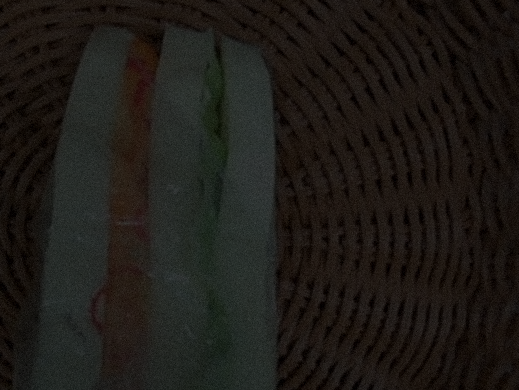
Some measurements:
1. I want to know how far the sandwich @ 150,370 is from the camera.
11.8 cm
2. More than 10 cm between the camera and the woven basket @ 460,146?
yes
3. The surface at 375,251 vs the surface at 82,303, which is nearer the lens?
the surface at 82,303
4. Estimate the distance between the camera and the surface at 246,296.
13.6 cm
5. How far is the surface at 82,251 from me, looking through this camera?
12.7 cm
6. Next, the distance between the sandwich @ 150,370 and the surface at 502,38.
13.0 cm
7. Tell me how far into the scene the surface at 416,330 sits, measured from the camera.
20.6 cm
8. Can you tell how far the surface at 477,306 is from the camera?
20.7 cm
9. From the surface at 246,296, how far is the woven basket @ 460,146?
9.5 cm
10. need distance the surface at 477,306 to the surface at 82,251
12.9 cm
